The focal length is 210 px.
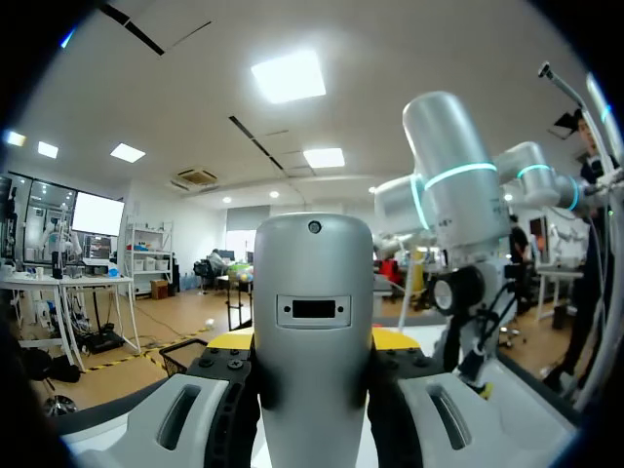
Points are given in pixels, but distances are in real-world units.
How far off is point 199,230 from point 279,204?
2.34 metres

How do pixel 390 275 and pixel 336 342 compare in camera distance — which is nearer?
pixel 336 342

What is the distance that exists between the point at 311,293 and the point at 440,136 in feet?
0.69

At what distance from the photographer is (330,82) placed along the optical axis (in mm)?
1595

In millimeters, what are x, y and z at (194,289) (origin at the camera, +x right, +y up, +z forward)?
(-3156, -1236, 4564)

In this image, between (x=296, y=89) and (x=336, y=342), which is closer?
(x=336, y=342)

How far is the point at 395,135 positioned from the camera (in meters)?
2.46

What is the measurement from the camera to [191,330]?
2.13 metres

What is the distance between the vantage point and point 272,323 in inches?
2.91

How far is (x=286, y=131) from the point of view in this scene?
2459mm

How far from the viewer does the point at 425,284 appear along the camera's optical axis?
331.0cm

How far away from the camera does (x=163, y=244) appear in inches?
153.85

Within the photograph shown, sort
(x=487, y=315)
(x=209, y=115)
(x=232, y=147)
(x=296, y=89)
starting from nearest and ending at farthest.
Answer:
(x=487, y=315) → (x=296, y=89) → (x=209, y=115) → (x=232, y=147)

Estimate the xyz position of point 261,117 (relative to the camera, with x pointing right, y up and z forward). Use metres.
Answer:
(-0.666, 1.496, 2.113)

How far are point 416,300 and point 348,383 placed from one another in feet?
13.59

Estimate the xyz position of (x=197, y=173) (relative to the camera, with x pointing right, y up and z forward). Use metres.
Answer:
(-2.354, 1.344, 3.427)

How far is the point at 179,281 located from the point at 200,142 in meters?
3.46

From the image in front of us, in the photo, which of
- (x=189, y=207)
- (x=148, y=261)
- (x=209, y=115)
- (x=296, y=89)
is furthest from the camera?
(x=189, y=207)

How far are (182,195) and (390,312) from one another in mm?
5448

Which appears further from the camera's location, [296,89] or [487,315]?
[296,89]

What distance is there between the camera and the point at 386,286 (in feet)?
5.44

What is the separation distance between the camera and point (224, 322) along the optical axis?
103.73 inches

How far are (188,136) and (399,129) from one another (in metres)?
2.89
